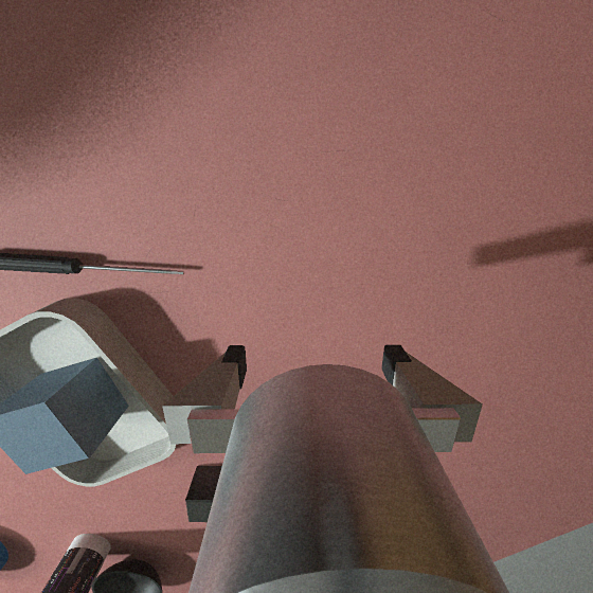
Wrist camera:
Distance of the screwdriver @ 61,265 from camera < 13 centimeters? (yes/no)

no

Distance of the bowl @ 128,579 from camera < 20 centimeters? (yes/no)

no

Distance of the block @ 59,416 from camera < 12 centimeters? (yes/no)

no

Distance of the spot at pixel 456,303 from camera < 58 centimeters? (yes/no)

yes

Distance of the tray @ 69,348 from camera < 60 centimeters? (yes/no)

yes

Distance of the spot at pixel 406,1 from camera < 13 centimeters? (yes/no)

no

